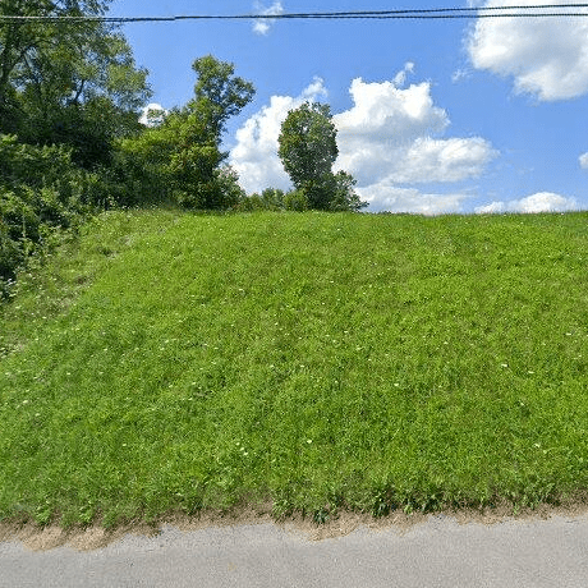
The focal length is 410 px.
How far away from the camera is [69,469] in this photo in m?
4.12

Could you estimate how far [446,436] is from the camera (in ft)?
12.4

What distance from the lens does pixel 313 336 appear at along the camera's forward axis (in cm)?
567

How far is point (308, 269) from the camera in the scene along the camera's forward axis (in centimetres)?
754

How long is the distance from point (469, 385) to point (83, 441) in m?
4.07

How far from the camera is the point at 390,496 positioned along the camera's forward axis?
3.41 metres

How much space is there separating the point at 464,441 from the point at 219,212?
1124 cm

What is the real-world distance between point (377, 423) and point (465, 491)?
1016 millimetres

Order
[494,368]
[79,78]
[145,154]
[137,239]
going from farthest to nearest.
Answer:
[79,78] > [145,154] > [137,239] > [494,368]

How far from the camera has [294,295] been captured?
266 inches

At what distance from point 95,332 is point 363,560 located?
16.0 ft

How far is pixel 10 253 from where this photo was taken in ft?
28.4

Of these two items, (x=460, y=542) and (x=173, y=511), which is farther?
(x=173, y=511)

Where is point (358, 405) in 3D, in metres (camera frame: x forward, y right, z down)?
(4.33, 0.70, 1.17)

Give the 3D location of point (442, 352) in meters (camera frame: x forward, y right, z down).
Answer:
(4.99, 1.88, 0.72)

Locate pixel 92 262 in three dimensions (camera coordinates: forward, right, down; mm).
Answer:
(8713, -4078, -678)

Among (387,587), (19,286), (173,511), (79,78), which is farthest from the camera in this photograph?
(79,78)

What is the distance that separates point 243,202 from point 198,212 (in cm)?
1926

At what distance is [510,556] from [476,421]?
129cm

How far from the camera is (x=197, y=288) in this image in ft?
23.6

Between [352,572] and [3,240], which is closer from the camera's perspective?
[352,572]

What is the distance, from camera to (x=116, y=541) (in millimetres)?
3475

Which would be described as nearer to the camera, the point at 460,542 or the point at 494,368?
the point at 460,542
